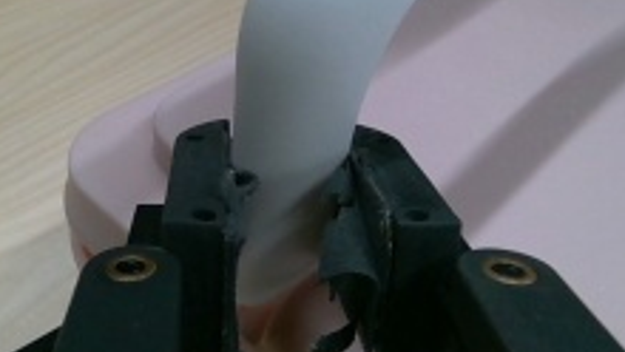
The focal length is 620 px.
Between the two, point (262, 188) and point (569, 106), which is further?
point (569, 106)

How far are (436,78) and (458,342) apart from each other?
11.0 cm

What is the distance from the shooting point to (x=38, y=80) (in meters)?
0.347

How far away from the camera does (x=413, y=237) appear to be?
8.1 cm

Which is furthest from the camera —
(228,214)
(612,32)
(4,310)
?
(4,310)

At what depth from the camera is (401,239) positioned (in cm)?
8.0

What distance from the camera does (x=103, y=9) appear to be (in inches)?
15.68

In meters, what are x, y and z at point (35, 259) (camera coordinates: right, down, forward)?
(-0.133, 0.041, 0.284)

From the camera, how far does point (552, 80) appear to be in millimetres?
177

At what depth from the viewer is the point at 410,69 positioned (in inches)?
7.04

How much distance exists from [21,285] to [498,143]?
22.5 centimetres

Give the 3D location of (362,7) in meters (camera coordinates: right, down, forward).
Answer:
(0.006, -0.023, 0.084)

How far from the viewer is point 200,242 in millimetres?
78

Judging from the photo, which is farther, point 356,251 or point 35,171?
point 35,171

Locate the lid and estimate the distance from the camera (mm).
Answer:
[609, 157], 150 mm

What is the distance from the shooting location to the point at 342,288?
0.284 feet

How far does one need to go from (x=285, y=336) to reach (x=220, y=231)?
0.109 feet

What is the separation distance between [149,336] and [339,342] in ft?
0.131
